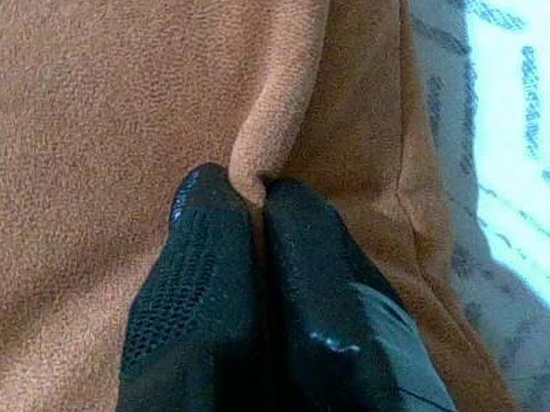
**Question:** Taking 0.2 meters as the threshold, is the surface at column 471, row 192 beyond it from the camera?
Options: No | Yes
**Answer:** No

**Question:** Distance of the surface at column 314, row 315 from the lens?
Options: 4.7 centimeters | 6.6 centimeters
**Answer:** 6.6 centimeters

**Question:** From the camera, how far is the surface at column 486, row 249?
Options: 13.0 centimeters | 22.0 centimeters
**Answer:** 13.0 centimeters

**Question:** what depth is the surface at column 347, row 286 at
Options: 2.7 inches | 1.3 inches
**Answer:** 2.7 inches

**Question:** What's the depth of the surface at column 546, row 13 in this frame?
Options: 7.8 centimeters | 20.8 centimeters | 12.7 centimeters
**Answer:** 12.7 centimeters

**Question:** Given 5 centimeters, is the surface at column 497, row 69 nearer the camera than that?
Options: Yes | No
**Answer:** No

